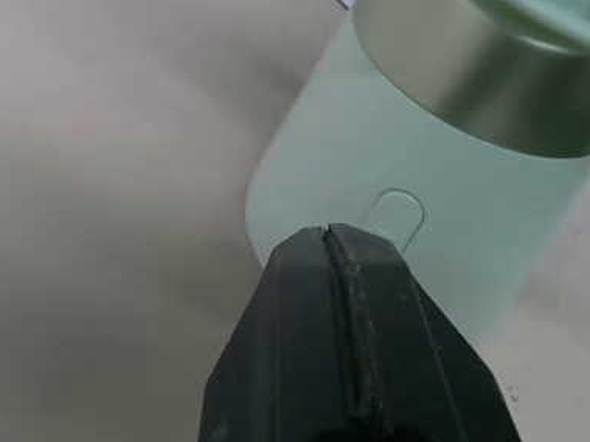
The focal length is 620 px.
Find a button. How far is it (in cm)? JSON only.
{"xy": [396, 214], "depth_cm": 13.4}
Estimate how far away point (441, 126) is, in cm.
12.5
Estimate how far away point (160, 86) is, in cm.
19.3
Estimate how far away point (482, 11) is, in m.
0.113
